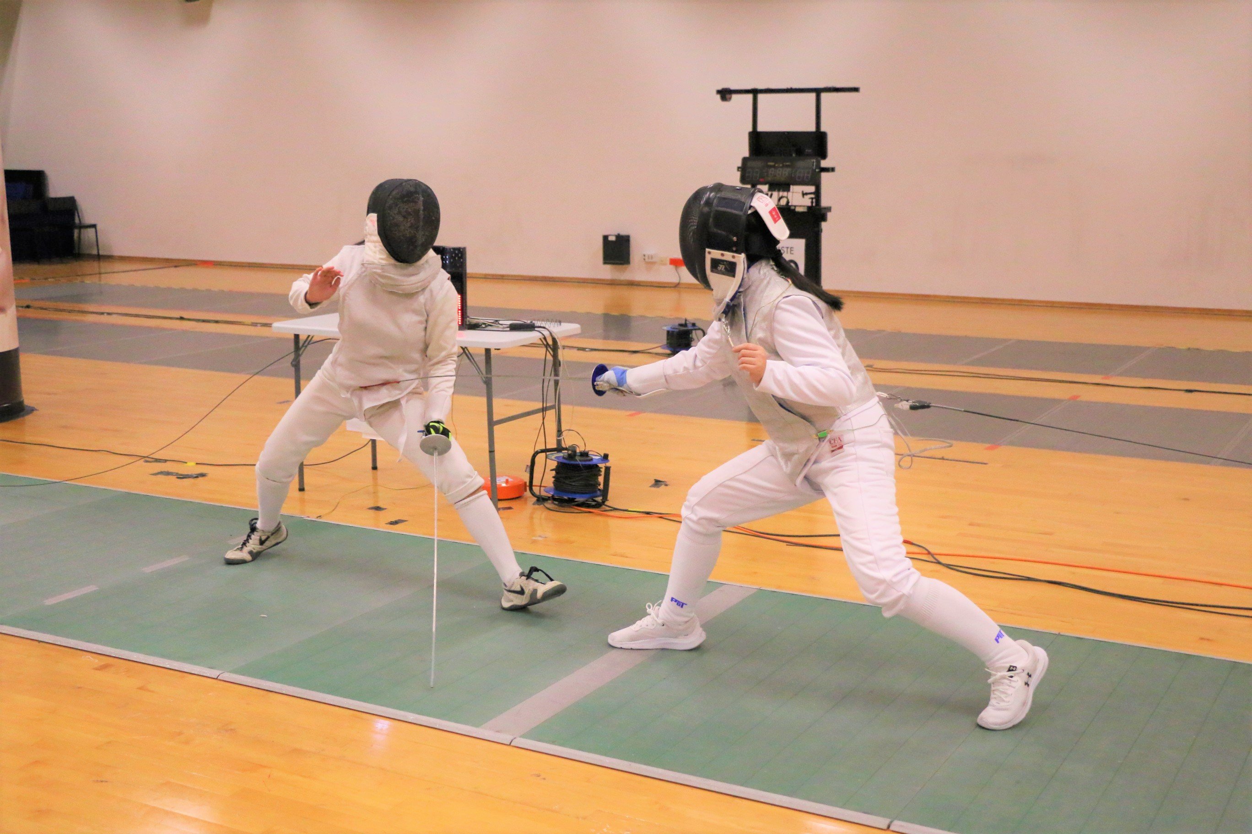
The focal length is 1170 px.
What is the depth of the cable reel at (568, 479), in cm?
419.9
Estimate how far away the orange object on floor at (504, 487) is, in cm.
427.7
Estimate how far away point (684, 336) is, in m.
5.77
